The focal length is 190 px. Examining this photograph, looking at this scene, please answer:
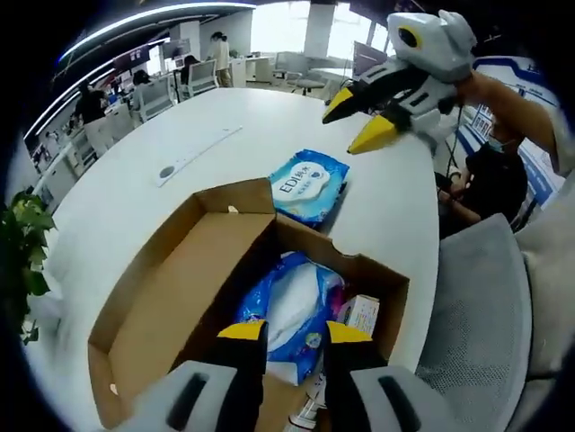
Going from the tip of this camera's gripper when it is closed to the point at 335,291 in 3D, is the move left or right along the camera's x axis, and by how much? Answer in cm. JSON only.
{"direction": "right", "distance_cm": 4.1}

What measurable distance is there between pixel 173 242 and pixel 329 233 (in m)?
0.235

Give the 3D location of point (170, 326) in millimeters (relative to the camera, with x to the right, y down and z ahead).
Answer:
(-115, 83, 130)

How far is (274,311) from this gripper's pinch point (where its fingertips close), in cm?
5.5

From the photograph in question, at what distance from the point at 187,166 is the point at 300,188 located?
0.281 metres

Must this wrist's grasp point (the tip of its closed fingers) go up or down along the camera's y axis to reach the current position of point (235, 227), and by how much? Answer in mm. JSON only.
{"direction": "up", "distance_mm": 59}

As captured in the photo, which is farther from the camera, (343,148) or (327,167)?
(343,148)

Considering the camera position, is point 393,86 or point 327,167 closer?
point 393,86

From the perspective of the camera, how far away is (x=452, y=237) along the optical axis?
0.287 meters

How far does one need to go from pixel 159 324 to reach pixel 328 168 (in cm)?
32.9

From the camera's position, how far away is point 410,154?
0.481 metres

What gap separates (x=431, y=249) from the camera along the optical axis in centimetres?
28.9

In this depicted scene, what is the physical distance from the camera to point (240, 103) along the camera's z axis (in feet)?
1.990

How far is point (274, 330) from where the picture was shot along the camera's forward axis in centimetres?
16.1

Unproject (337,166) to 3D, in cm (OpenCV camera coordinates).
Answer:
(7.2, -12.0, 31.7)

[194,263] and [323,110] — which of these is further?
[323,110]

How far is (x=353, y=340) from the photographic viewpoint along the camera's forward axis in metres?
0.084

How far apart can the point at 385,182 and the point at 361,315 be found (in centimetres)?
32.0

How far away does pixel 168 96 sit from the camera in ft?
4.870

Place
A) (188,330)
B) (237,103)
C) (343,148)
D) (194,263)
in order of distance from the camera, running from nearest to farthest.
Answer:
(188,330)
(194,263)
(343,148)
(237,103)

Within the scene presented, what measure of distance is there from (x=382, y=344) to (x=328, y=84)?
2.385 m

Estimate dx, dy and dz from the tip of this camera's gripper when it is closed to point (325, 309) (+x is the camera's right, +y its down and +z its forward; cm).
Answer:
(3.0, 1.9, 4.3)

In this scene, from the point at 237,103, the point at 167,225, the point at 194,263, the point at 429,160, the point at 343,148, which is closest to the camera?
the point at 194,263

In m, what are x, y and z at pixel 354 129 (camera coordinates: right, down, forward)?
(0.185, -0.338, 0.519)

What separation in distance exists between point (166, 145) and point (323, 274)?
56.5cm

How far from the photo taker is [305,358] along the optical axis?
6.19 inches

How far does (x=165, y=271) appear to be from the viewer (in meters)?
0.202
